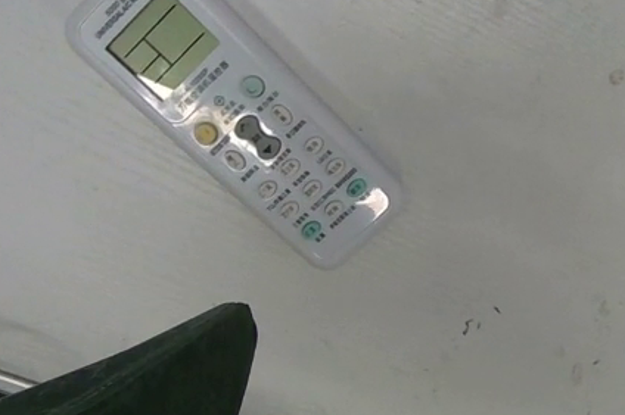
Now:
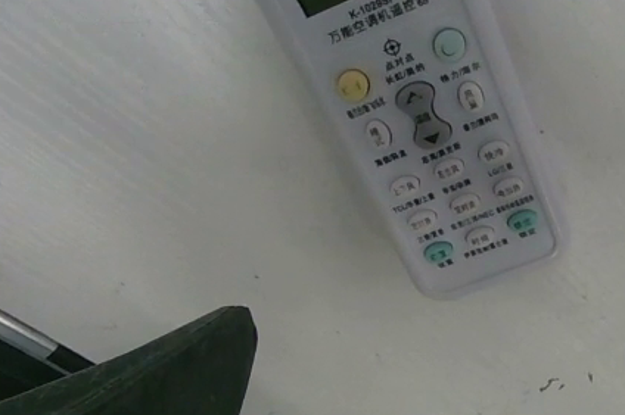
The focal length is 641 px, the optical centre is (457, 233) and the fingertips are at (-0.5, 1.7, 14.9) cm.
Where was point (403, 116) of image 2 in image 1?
[244, 142]
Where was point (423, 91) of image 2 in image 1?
[249, 121]
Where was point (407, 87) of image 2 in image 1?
[239, 122]
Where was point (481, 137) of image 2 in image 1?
[301, 139]
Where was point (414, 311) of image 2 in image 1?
[326, 287]
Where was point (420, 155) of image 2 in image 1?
[268, 164]
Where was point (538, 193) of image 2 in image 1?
[359, 164]
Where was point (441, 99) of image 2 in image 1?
[264, 122]
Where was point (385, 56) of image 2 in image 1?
[217, 108]
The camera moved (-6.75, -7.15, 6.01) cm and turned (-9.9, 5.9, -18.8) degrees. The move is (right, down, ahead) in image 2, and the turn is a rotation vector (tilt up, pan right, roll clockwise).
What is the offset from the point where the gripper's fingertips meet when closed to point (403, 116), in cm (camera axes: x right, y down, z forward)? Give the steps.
In image 1: (244, 142)
Lens distortion: small
With the camera's turn undone = (244, 142) rotated by (9.9, -5.9, 18.8) degrees = (220, -62)
Parallax in x = 220 - 403 = -183 px
Pixels from centre = 220 - 457 = -237 px
Depth = (focal length * move right - pixels from centre * move ahead) / parallax = (641 * (-6.75) - (-237) * 6.01) / (-183) = (-4326.75 - (-1424.37)) / (-183) = -2902.38 / (-183) = 15.9 cm
Right of the camera = (x - centre x) * depth / focal length = (403 - 457) * 15.9 / 641 = -1.3 cm
Down from the camera = (y - centre y) * depth / focal length = (116 - 233) * 15.9 / 641 = -2.9 cm
Offset = (right, down, depth) - fingertips = (-1.3, -2.9, 15.9) - (-0.5, 1.7, 14.9) = (-0.8, -4.6, 1.0) cm
Between the fingers? no
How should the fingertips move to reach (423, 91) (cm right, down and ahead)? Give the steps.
In image 1: (249, 121)
Lens distortion: small
With the camera's turn undone = (249, 121) rotated by (9.9, -5.9, 18.8) degrees = (232, -83)
Parallax in x = 232 - 423 = -191 px
Pixels from centre = 232 - 457 = -225 px
Depth = (focal length * move right - pixels from centre * move ahead) / parallax = (641 * (-6.75) - (-225) * 6.01) / (-191) = (-4326.75 - (-1352.25)) / (-191) = -2974.5 / (-191) = 15.6 cm
Right of the camera = (x - centre x) * depth / focal length = (423 - 457) * 15.6 / 641 = -0.8 cm
Down from the camera = (y - centre y) * depth / focal length = (91 - 233) * 15.6 / 641 = -3.5 cm
Offset = (right, down, depth) - fingertips = (-0.8, -3.5, 15.6) - (-0.5, 1.7, 14.9) = (-0.3, -5.2, 0.7) cm
Between the fingers? no
